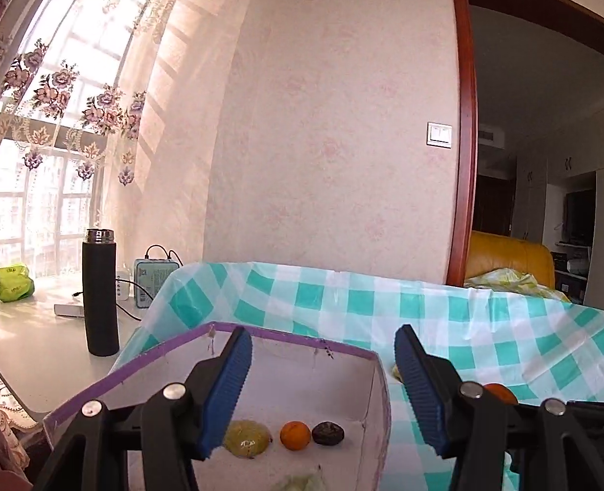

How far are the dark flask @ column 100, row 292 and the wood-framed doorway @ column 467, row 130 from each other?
1152 mm
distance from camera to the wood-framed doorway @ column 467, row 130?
905 mm
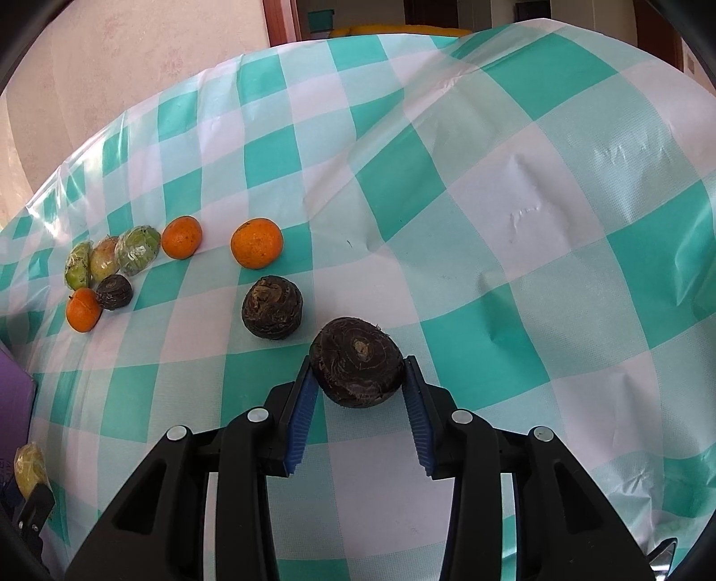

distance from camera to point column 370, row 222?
180 mm
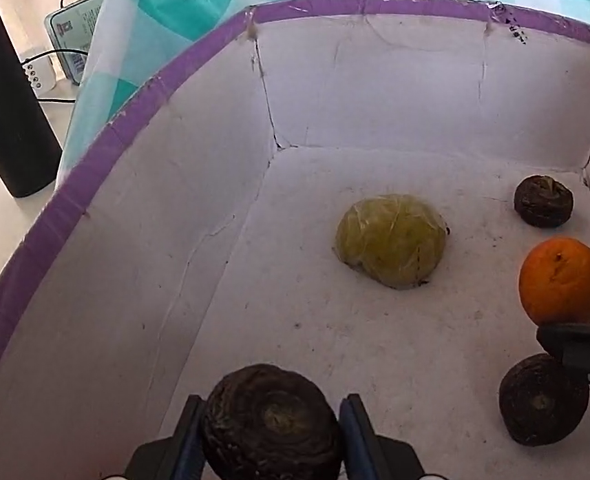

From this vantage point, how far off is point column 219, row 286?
242 mm
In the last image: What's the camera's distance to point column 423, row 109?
281 mm
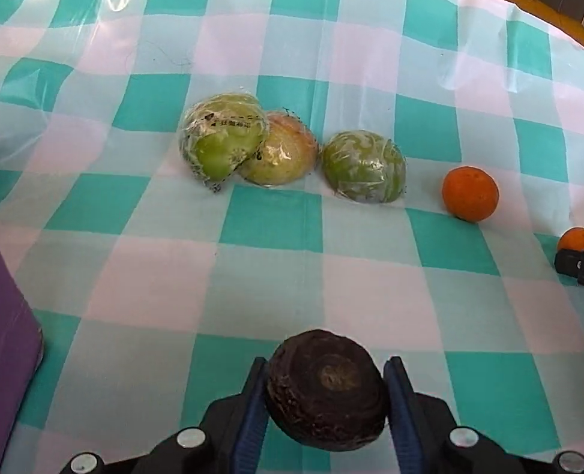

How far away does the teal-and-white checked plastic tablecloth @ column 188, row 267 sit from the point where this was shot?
182 mm
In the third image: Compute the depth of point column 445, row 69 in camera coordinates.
260 mm
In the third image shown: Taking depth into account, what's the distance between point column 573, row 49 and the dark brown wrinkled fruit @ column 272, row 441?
282 mm
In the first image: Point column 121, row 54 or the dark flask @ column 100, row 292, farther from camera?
Point column 121, row 54
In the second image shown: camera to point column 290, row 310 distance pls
147 mm
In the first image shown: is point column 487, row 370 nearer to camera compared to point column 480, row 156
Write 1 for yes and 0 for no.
1
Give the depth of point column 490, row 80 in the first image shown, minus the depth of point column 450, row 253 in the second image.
2428 mm
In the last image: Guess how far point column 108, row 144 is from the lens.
259 mm
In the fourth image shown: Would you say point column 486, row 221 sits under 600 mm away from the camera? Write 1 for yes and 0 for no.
1
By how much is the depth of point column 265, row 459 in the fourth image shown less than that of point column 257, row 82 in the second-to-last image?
162 mm
